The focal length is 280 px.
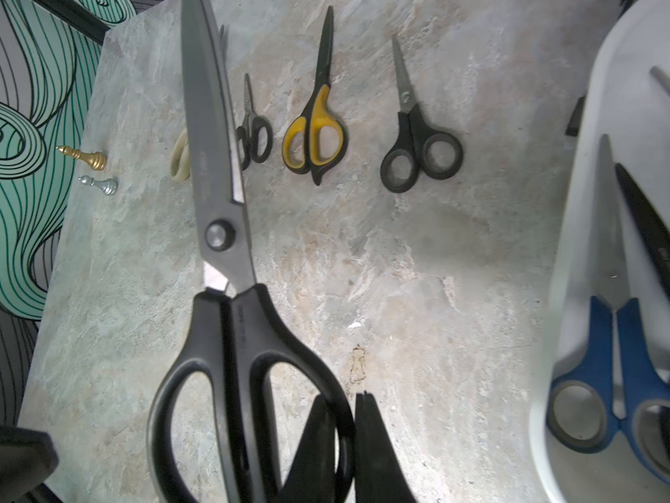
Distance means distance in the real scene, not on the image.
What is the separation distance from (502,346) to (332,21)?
31.1 centimetres

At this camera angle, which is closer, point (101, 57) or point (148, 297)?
point (148, 297)

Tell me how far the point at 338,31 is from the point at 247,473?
32.8 centimetres

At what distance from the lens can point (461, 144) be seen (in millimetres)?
212

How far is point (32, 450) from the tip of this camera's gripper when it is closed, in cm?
12.1

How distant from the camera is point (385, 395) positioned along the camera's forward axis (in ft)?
0.702

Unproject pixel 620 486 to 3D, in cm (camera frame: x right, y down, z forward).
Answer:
(14.5, 11.1, 14.2)

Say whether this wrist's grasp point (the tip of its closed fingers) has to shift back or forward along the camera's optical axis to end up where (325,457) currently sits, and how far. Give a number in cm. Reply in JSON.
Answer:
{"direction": "back", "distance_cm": 2.3}

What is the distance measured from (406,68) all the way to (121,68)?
20.28 inches

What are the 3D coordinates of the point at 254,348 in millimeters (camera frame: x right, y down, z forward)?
(-26, 30, 93)

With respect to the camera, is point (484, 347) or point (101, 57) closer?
point (484, 347)

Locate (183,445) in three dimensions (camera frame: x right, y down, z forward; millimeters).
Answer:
(-156, 187, 296)

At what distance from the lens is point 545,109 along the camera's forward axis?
0.622ft

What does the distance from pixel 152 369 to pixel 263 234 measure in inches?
8.13

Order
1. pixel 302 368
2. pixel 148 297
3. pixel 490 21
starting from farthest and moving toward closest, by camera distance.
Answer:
pixel 148 297, pixel 490 21, pixel 302 368

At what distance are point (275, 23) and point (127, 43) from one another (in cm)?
35.3

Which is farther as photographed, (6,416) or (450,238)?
(6,416)

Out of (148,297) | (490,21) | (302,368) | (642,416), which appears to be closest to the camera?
(302,368)

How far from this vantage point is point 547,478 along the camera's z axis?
119mm

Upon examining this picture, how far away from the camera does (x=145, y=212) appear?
382 millimetres

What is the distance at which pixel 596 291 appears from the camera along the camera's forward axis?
0.528ft

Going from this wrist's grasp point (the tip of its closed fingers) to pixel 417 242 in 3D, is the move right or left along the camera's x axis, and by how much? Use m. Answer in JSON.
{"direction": "right", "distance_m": 0.062}

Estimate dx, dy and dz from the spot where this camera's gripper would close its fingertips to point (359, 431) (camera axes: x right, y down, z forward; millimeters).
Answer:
(5, -3, -18)

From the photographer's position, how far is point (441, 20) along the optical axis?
23.1cm

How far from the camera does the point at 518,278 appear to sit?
185 mm

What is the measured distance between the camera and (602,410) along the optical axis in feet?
0.483

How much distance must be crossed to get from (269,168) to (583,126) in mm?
248
